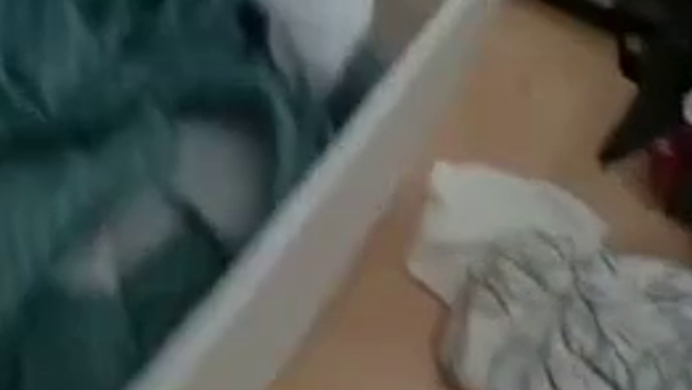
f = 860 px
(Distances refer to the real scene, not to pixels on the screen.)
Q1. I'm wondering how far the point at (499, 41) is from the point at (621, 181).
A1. About 14.7 cm, straight-line.

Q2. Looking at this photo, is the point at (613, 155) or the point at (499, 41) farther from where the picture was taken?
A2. The point at (499, 41) is the farther one.

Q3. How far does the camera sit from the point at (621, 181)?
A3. The point at (621, 181) sits about 58.1 cm away.

